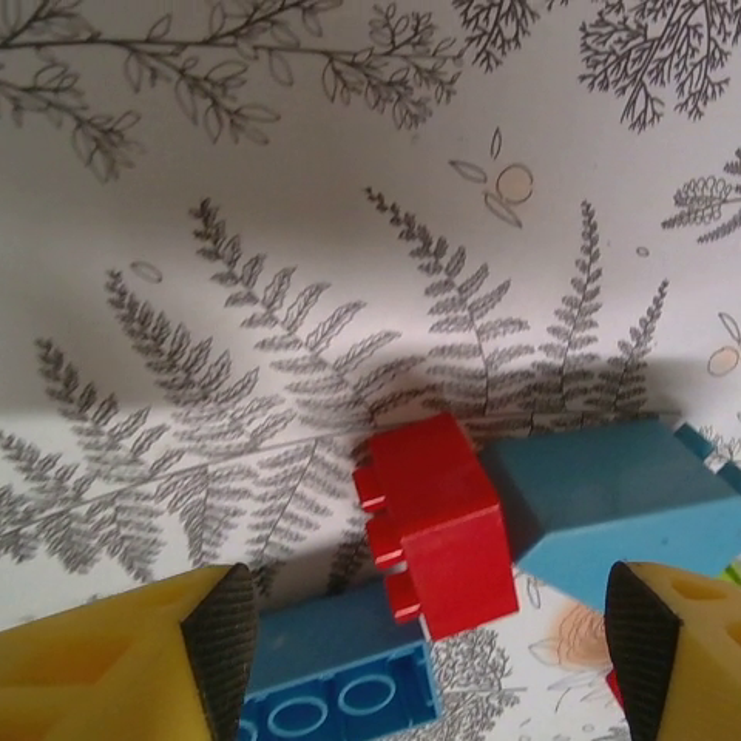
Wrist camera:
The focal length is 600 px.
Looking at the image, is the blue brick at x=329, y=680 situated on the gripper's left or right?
Left
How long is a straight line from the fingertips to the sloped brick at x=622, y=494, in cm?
5.0 cm
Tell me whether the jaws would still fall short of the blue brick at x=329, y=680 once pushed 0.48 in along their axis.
Yes
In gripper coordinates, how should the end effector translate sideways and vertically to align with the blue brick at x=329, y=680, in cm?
Left 2.2 cm and down 5.2 cm
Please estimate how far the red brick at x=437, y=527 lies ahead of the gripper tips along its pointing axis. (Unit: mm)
14 mm
